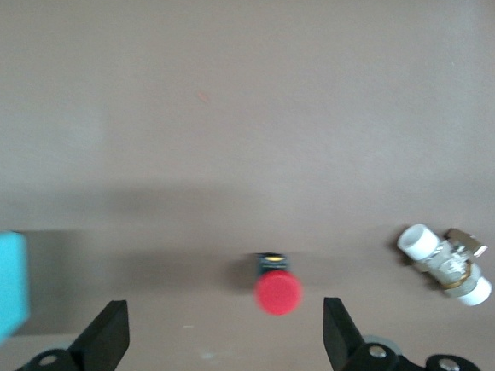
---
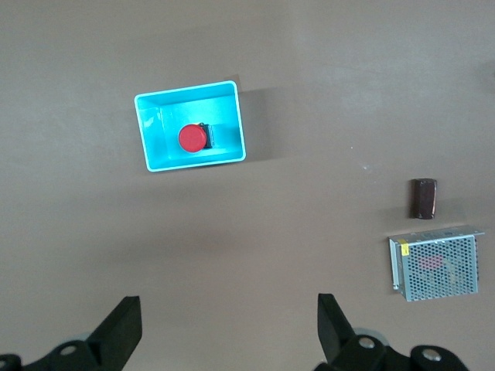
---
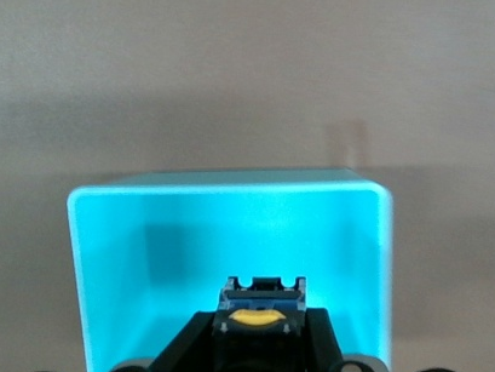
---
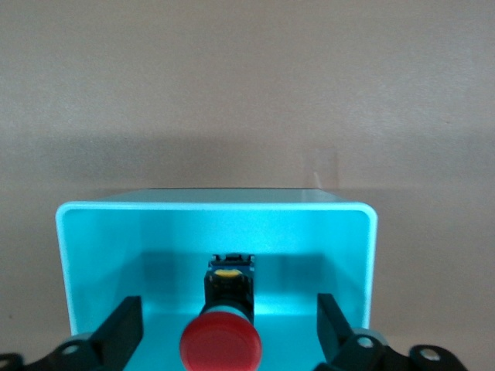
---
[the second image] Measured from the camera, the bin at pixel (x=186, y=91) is 17in away.
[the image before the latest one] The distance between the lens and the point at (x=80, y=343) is 13in.
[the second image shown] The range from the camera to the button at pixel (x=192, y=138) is 17in.
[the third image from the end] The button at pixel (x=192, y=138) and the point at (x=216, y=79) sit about 5in from each other.
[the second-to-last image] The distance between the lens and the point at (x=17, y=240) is 13in.
